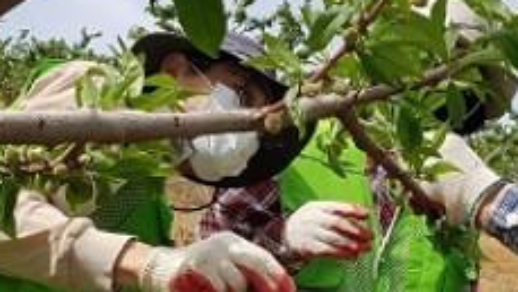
Question: How far away from the viewer does the white glove at [218, 272] sit, in m?
Answer: 2.93 m

